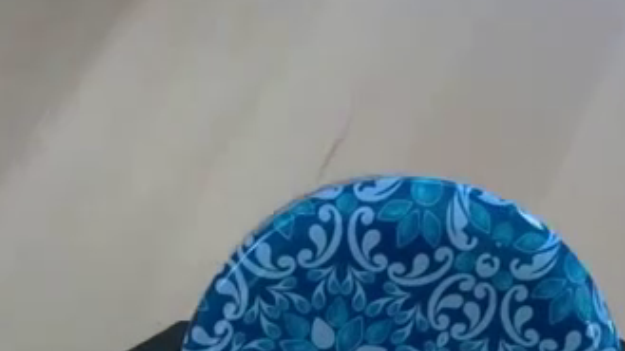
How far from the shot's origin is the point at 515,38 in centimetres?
20.5

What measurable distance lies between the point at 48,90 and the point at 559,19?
0.162 metres

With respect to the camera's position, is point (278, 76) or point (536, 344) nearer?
point (536, 344)

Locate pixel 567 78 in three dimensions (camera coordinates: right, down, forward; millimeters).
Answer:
(84, -32, 205)

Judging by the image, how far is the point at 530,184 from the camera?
194mm

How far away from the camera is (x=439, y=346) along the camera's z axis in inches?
3.10

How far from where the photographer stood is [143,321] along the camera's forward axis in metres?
0.163

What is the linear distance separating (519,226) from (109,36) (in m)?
0.140

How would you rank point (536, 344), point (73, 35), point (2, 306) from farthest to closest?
point (73, 35), point (2, 306), point (536, 344)

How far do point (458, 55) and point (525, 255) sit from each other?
132 mm

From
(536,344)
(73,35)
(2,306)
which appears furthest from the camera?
(73,35)

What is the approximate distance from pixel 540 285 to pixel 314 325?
0.098 feet

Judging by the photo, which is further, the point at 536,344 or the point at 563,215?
the point at 563,215

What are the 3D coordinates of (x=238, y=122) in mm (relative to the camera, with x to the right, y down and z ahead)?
(-21, -15, 181)

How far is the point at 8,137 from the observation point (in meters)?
0.169

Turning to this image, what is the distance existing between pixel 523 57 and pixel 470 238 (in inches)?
5.59

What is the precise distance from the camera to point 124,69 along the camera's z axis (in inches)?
7.06

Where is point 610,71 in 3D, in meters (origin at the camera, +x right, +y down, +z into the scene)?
(0.101, -0.035, 0.209)

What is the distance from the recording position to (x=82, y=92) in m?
0.176

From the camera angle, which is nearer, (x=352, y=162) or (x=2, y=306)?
(x=2, y=306)

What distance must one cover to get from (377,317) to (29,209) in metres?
0.121

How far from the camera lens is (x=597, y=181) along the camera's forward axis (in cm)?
19.8

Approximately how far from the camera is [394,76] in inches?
7.64
